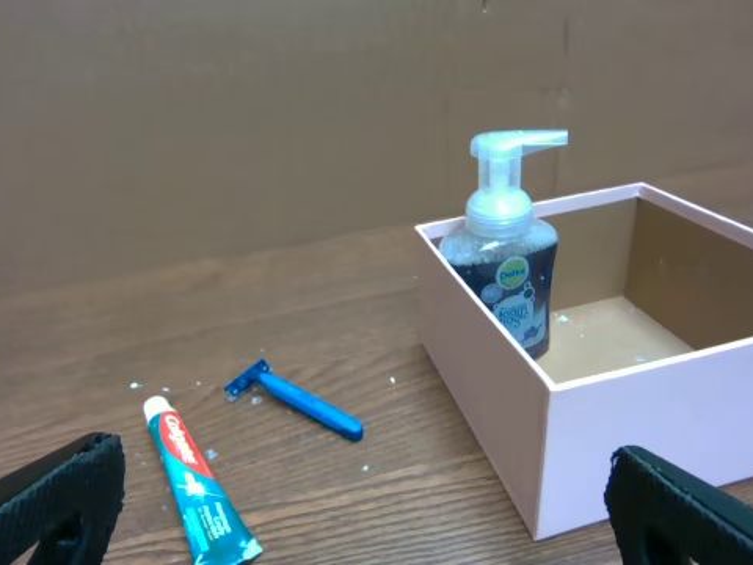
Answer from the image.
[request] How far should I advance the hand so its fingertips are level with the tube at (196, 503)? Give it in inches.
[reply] around 5.1 inches
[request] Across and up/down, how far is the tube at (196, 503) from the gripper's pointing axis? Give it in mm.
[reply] left: 92 millimeters / down: 162 millimeters
